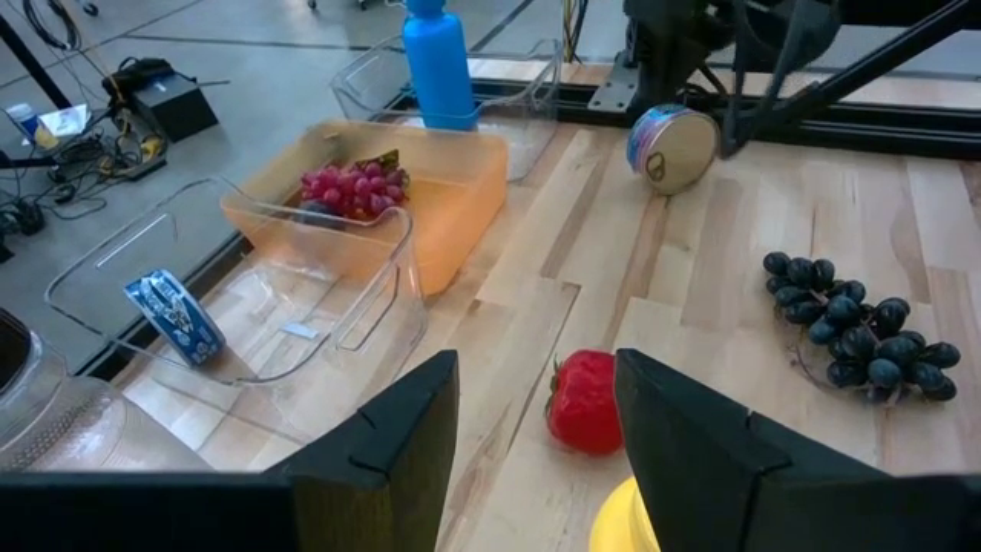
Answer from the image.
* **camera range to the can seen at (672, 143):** 48.5 cm
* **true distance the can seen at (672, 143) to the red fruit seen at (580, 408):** 30.3 cm
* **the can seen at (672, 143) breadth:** 9.0 cm
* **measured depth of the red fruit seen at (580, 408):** 30.6 cm
